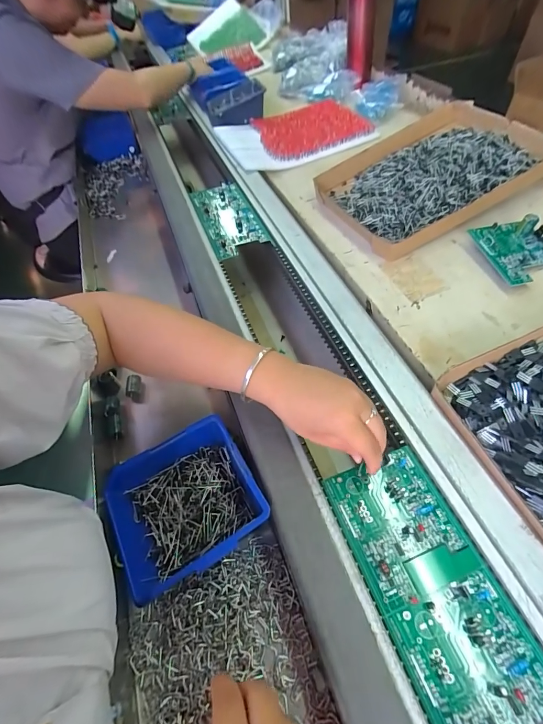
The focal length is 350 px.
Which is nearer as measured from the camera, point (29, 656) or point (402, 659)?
point (29, 656)

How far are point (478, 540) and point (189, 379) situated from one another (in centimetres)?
29.4

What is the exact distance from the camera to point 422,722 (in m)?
0.23

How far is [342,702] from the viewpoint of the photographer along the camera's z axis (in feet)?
0.78

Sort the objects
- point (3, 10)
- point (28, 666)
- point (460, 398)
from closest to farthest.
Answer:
point (28, 666) → point (460, 398) → point (3, 10)

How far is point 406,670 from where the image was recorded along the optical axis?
25.1 centimetres

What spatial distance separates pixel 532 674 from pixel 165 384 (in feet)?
1.42

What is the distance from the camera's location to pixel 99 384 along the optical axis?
1.475 feet

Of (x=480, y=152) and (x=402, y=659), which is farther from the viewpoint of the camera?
(x=480, y=152)

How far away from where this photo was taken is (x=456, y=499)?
30.7 cm

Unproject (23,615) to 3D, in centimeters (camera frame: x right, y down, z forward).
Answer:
(-14.0, 14.3, 20.2)

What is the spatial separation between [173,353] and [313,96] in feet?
2.90

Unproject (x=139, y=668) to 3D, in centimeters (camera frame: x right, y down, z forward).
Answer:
(-11.0, 25.2, 29.6)

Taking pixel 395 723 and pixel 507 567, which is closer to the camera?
pixel 395 723

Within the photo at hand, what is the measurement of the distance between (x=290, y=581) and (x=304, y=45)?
1426mm

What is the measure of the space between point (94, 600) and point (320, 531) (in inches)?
6.68

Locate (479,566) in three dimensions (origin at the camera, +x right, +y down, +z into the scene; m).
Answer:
(0.169, 0.165, 0.285)

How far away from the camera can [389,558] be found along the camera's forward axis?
29.1 cm

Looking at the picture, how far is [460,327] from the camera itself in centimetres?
43.1

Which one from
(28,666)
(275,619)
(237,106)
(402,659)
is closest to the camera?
(28,666)

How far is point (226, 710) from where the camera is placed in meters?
0.21

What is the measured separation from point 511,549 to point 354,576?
128mm

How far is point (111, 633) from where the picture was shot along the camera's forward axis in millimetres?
247
